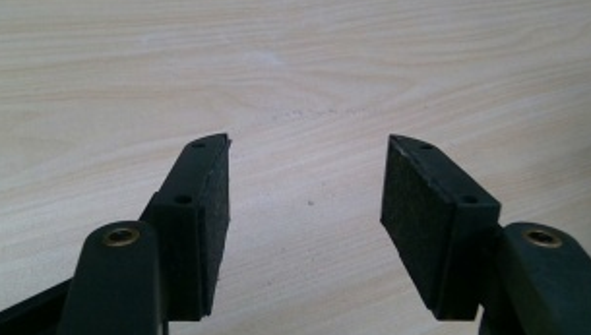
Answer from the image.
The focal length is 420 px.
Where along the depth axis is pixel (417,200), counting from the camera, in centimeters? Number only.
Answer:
9.5
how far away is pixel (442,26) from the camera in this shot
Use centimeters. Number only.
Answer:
31.3
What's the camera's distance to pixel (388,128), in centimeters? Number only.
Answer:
24.1
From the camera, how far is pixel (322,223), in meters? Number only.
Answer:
0.197
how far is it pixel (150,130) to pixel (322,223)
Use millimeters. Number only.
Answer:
95
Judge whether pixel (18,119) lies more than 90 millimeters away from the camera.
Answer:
yes
